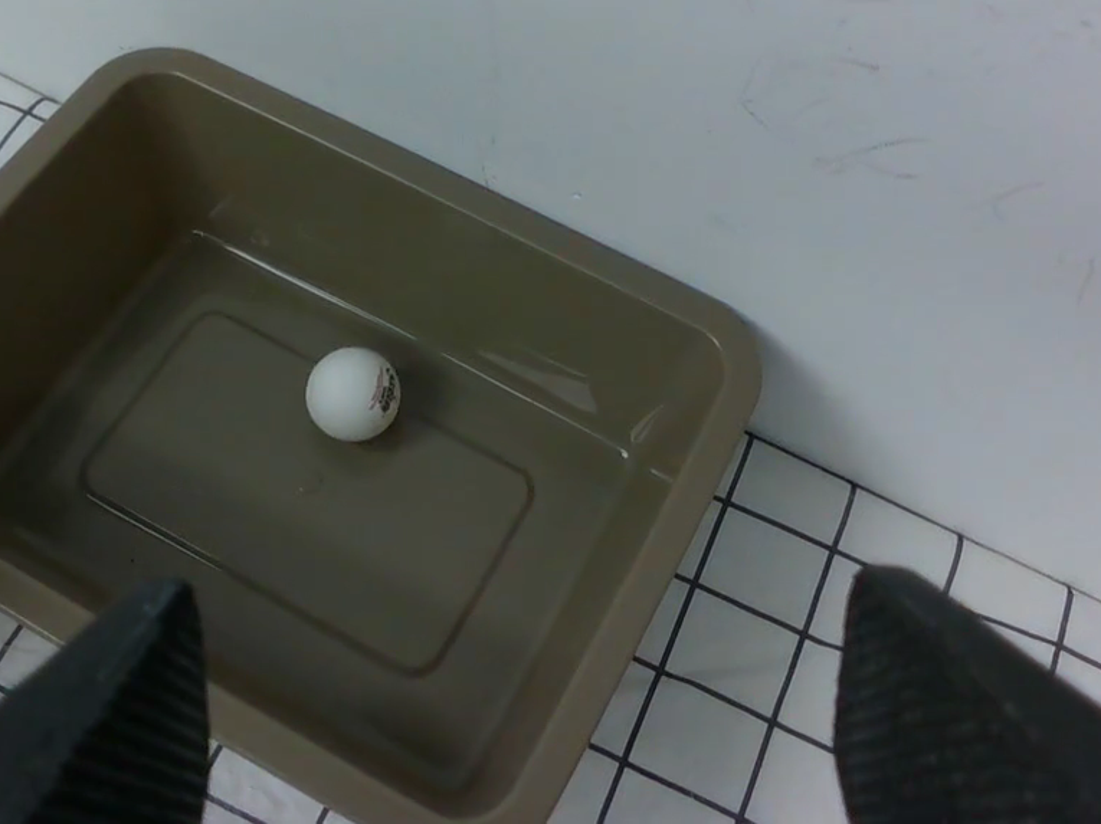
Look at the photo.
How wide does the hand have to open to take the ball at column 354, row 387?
4.1 cm
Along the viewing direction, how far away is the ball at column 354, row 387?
55.8 cm
